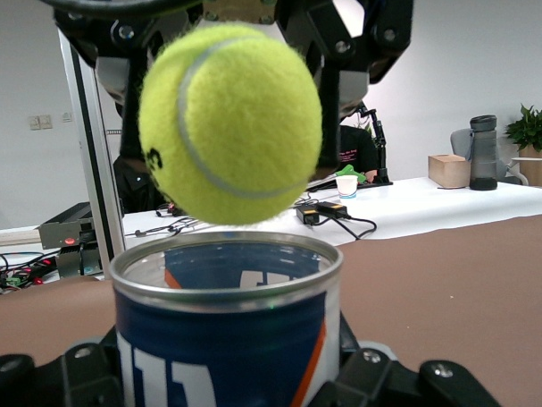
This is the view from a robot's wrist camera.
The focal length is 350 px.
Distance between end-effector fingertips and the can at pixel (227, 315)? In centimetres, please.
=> 8.0
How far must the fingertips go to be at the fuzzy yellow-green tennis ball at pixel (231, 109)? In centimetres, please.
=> 10.5
